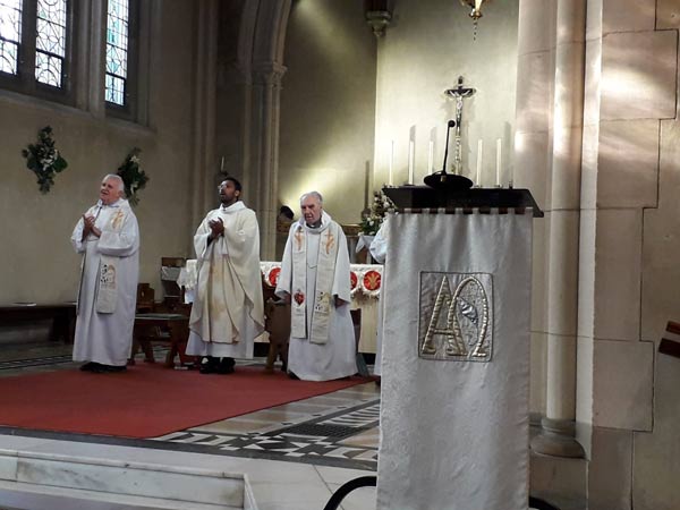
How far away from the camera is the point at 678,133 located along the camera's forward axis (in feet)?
12.1

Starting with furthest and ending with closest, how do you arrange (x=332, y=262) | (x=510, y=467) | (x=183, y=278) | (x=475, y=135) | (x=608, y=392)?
1. (x=475, y=135)
2. (x=183, y=278)
3. (x=332, y=262)
4. (x=608, y=392)
5. (x=510, y=467)

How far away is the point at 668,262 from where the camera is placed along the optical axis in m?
3.69

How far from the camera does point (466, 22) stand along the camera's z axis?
14133mm

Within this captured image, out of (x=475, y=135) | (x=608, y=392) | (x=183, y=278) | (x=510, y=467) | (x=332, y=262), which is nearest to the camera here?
(x=510, y=467)

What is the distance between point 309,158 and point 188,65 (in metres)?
2.36

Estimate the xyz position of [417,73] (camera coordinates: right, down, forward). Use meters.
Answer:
(1.16, -2.72, 14.33)

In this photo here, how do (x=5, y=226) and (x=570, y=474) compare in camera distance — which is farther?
(x=5, y=226)

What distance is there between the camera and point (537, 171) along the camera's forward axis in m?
4.20

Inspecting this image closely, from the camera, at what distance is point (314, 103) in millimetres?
15148

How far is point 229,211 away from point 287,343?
4.43 ft

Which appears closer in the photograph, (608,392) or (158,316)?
(608,392)

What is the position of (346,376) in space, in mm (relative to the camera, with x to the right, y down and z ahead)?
(56, 1089, 8578)

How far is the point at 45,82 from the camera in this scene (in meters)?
11.5

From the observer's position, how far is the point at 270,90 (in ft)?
47.5

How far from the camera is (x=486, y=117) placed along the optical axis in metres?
13.8

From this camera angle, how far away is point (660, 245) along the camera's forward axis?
12.1 feet

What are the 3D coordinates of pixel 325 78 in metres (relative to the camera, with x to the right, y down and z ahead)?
(-0.22, -2.76, 15.03)

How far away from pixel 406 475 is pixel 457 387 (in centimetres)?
33

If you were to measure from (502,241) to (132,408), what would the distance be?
12.4 ft

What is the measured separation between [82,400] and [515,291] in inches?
168

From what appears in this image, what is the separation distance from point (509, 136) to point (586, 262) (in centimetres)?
994

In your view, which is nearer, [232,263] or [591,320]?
[591,320]
